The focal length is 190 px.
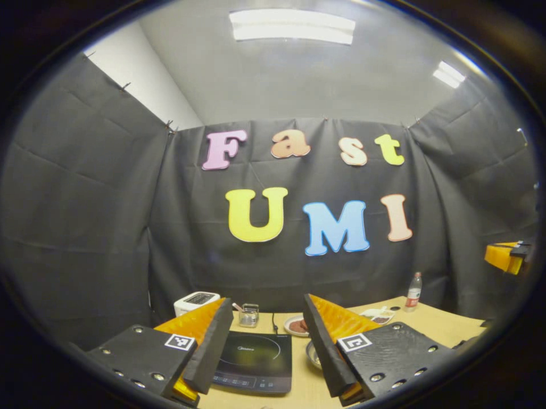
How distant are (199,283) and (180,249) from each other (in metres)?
0.26

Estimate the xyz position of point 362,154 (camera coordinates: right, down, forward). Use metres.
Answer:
(0.620, -0.400, 1.116)

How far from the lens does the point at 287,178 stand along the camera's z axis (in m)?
1.08

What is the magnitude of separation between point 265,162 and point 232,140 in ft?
1.11

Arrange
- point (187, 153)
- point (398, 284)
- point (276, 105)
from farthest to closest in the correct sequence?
point (276, 105), point (187, 153), point (398, 284)

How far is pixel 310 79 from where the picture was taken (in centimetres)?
176.6

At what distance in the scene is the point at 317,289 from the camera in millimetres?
881

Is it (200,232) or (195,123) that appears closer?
(200,232)

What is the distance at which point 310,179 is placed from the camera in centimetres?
106.6

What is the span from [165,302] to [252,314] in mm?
620

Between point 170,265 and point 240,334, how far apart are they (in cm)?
65.5

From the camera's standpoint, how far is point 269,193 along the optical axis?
103.6 cm

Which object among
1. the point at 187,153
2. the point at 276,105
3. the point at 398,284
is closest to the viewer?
the point at 398,284

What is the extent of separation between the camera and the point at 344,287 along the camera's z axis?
2.870ft

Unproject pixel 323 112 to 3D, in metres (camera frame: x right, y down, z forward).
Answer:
(0.737, -1.529, 2.265)

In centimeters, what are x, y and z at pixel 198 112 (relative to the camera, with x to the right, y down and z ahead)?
(-112.2, -160.3, 228.7)

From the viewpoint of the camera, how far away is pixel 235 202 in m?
1.03

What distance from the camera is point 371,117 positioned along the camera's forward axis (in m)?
2.16

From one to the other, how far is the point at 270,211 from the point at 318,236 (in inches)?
11.99

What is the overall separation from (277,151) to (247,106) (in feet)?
5.53

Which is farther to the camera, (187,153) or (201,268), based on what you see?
(187,153)

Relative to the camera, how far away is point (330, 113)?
7.420ft
